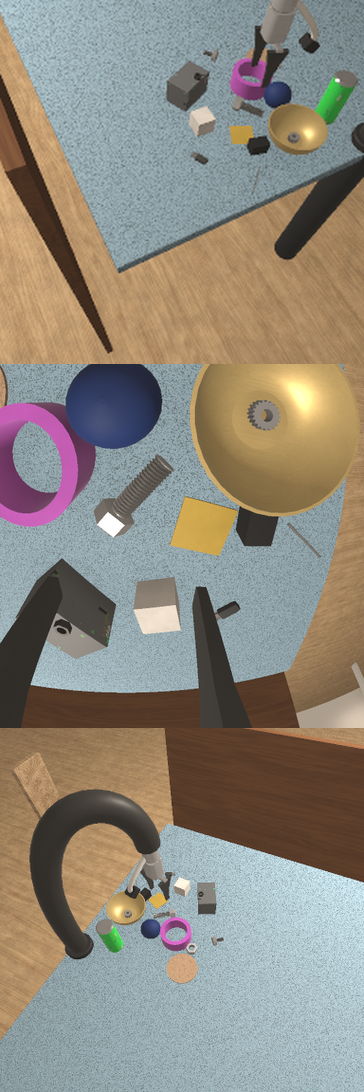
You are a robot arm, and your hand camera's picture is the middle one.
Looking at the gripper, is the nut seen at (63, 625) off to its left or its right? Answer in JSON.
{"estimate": "left"}
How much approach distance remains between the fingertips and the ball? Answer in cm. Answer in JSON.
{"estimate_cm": 5.8}
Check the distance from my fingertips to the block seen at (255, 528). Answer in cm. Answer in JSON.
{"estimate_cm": 13.9}
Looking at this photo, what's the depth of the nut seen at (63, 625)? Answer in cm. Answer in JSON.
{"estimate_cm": 20.6}
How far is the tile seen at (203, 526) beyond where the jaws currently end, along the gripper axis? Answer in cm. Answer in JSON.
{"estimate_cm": 12.5}
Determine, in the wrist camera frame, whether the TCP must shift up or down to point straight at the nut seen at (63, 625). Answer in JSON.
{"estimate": "down"}
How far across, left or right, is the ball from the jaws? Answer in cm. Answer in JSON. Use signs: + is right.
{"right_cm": -1.1}
